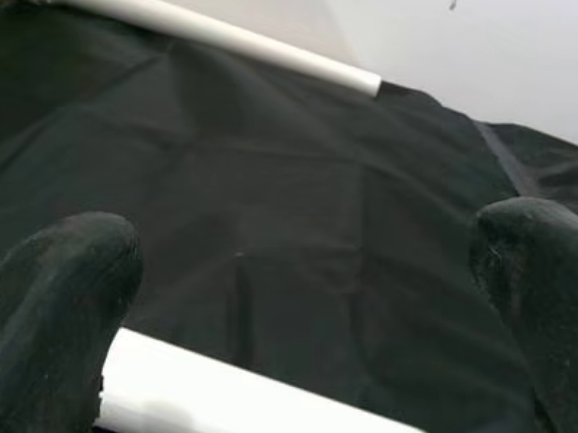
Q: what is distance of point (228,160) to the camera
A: 0.382 meters
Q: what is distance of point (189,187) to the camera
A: 0.331 meters
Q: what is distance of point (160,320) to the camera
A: 0.229 meters
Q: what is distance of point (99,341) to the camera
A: 0.084 meters
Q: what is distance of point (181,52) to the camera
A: 0.585 meters
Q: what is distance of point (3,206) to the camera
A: 0.264 meters
